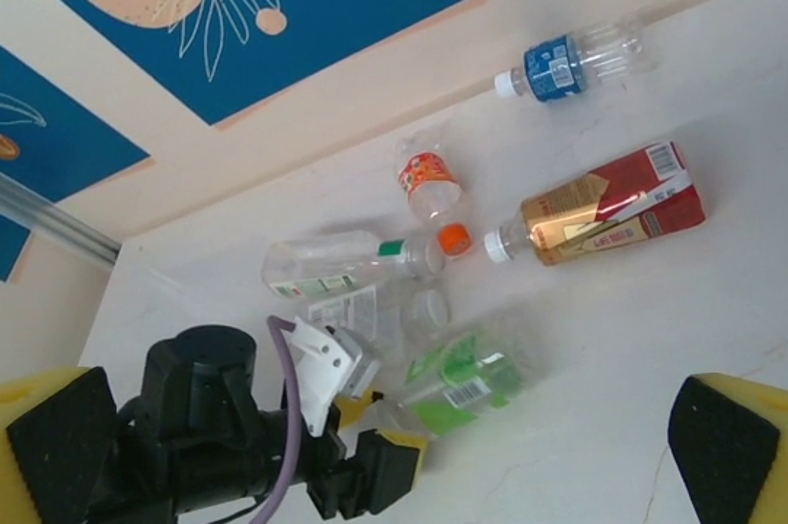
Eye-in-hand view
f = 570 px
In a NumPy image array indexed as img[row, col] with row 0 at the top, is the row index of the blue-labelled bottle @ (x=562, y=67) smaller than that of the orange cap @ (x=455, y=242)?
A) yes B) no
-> A
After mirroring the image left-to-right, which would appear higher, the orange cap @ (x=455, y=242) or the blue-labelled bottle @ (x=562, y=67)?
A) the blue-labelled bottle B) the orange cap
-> A
